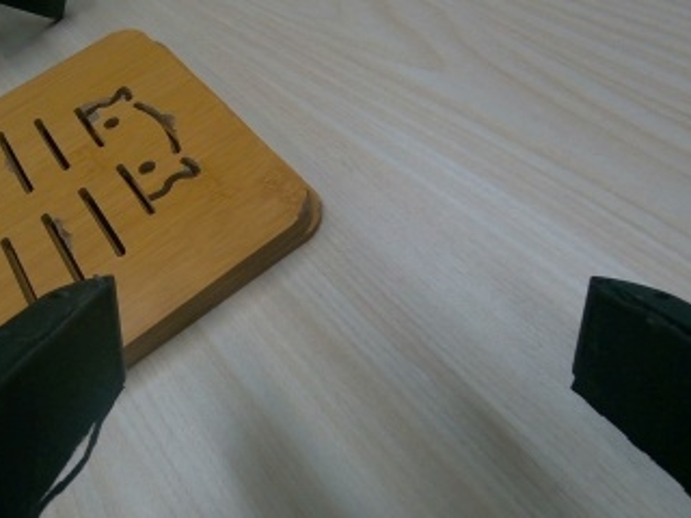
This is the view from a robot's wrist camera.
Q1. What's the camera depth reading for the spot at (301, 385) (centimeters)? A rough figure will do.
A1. I'd say 13 cm.

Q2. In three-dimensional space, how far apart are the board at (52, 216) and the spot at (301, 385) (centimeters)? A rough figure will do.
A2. That's roughly 10 cm.

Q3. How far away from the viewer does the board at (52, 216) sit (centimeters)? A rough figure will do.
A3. Estimated at 15 cm.

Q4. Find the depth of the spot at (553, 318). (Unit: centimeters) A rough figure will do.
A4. Approximately 13 cm.

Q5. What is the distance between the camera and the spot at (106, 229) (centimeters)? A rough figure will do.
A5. Looks like 15 cm.

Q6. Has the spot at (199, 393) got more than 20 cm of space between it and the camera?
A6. no

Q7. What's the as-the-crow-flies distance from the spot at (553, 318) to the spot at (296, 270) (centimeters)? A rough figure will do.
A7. It's about 7 cm.

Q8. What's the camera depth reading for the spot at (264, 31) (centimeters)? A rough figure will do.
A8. Looks like 21 cm.

